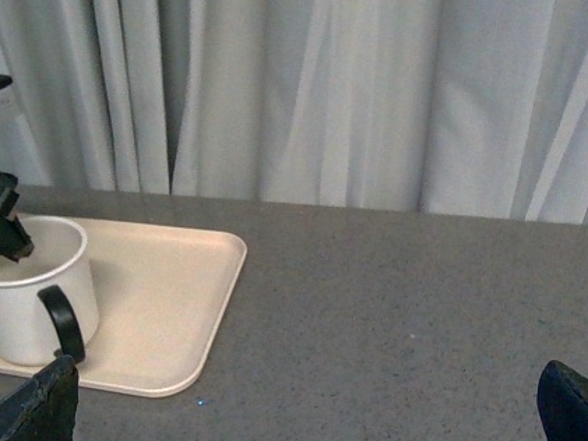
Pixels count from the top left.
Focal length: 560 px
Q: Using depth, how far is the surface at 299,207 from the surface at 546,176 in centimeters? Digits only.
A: 26.9
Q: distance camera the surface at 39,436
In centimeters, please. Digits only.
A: 8.0
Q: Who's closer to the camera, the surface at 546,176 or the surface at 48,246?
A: surface at 48,246
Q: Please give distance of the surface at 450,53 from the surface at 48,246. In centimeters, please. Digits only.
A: 40.7
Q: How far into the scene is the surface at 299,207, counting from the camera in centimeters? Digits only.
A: 67.3
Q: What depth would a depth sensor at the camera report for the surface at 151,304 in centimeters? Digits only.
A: 49.5
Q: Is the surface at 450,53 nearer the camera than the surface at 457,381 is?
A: No.
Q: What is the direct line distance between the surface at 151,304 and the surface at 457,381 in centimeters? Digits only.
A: 26.7
